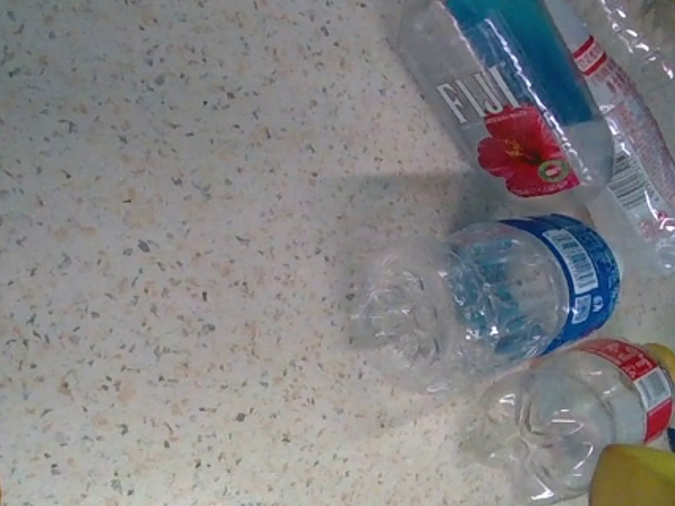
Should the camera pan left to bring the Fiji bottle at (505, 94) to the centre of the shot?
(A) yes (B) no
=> B
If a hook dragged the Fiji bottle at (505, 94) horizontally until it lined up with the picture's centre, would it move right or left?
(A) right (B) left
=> B
